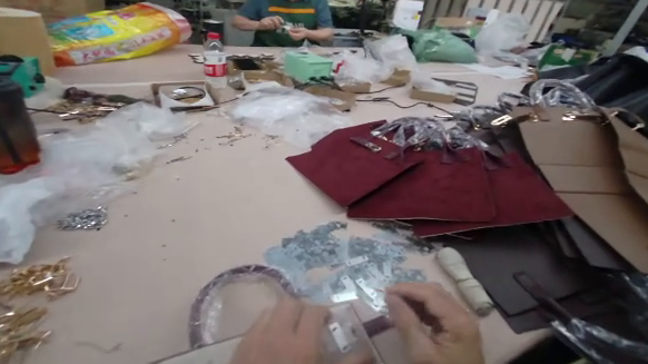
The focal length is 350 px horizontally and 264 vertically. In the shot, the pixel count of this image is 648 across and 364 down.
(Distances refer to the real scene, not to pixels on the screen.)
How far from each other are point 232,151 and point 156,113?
25.0cm

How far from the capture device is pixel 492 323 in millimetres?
474

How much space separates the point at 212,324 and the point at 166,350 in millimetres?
53

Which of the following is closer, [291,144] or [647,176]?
[647,176]

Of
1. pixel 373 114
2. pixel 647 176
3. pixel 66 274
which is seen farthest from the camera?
pixel 373 114

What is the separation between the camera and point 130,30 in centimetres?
130.5

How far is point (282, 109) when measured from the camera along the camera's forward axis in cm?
90.6

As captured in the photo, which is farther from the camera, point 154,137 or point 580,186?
point 154,137

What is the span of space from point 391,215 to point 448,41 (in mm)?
1670

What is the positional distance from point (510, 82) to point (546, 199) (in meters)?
1.38

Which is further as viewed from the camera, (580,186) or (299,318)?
(580,186)

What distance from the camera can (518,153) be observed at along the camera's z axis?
2.170 feet

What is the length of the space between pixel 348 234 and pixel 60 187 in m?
0.45

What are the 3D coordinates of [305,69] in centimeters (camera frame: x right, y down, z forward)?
(-6.4, -48.2, 106.4)

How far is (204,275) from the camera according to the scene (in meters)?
0.51

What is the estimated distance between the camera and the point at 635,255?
0.46 m

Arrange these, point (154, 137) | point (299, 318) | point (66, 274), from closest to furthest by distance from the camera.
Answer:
point (299, 318)
point (66, 274)
point (154, 137)

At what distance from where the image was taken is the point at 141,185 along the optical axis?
65.1 cm

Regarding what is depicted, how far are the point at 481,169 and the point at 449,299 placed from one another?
12.54 inches

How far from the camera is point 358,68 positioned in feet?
3.95

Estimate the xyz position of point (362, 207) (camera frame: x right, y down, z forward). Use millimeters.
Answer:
(68, 55, 620)

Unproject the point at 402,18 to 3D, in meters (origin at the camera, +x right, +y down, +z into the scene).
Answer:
(0.547, -1.509, 2.152)

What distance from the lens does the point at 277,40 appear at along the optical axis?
71.32 inches
